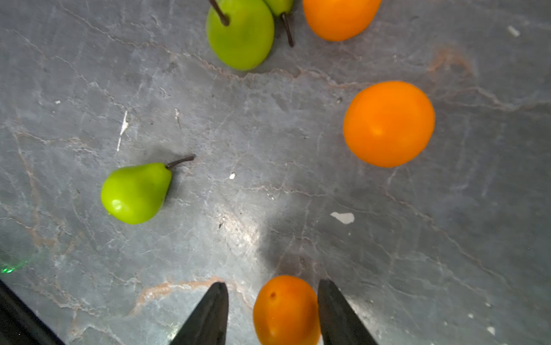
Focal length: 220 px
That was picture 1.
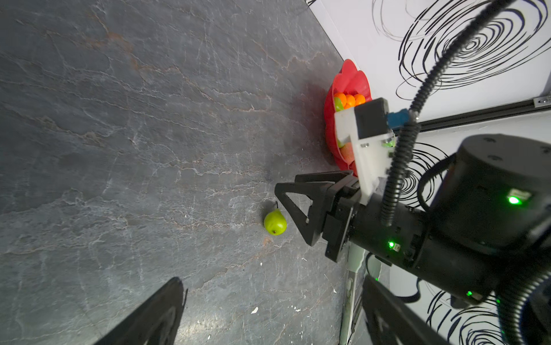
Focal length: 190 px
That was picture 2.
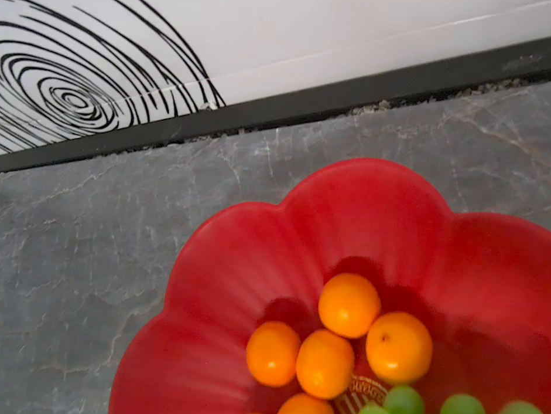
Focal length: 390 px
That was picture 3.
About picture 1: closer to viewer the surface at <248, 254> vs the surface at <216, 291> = surface at <216, 291>
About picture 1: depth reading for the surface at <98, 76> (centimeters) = 14.2
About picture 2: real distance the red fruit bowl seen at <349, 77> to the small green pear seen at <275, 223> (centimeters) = 35.4
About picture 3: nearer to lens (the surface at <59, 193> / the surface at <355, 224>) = surface at <355, 224>
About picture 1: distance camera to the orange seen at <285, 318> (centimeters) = 9.0
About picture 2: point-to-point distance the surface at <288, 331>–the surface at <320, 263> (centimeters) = 12.2
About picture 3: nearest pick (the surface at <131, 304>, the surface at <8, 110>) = surface at <131, 304>
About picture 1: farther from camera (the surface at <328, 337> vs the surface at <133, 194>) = surface at <133, 194>
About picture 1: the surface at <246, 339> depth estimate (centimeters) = 13.0
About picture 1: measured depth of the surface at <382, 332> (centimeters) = 11.3
